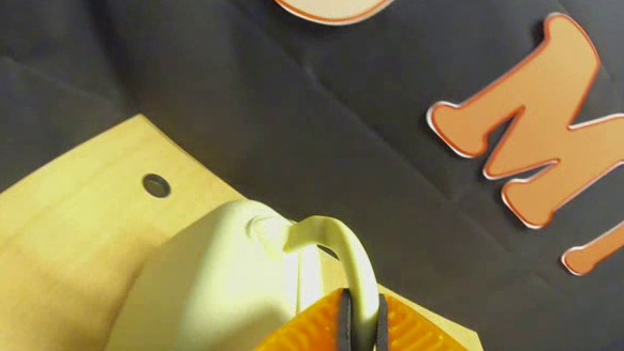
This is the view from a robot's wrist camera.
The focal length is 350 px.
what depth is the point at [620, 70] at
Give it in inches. 14.6 in
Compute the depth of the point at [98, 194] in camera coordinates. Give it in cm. 50.0 cm
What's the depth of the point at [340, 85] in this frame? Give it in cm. 51.6 cm
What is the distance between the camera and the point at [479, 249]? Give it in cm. 64.1 cm
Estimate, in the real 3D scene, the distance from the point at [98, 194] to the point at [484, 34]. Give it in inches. 26.6 in
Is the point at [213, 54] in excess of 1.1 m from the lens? nope
